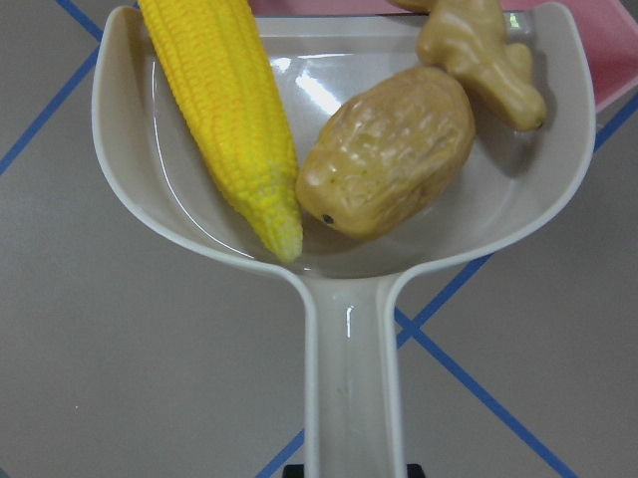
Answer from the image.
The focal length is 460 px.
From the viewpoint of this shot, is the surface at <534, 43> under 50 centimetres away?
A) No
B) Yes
B
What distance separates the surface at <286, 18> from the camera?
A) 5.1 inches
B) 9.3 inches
B
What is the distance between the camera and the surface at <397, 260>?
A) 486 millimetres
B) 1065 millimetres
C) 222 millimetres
C
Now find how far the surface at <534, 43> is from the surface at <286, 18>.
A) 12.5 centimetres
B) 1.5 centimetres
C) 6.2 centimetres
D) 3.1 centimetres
A
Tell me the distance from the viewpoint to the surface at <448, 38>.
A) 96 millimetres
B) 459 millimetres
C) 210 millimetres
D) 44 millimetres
C
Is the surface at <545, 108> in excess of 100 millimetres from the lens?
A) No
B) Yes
B
